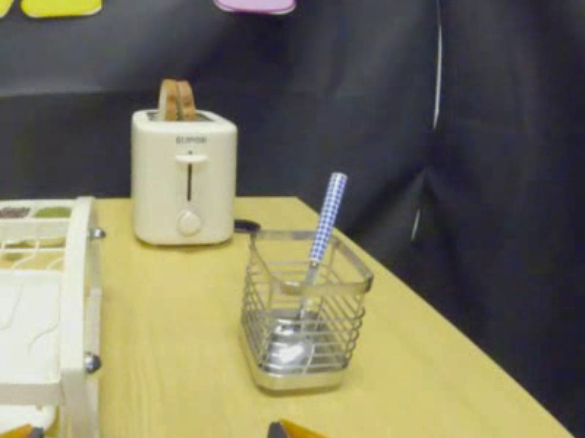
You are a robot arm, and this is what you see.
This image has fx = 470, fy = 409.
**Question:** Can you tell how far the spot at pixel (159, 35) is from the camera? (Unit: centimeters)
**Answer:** Approximately 76.1 centimeters

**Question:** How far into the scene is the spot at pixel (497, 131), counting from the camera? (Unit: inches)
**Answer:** Approximately 31.8 inches

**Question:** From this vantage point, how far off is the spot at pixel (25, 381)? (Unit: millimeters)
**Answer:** Approximately 181 millimeters

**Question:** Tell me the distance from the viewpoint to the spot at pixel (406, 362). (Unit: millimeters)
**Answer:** Approximately 384 millimeters

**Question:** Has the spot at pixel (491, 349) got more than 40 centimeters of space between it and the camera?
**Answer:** Yep

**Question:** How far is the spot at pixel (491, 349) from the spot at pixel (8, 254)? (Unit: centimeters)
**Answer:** Approximately 80.7 centimeters

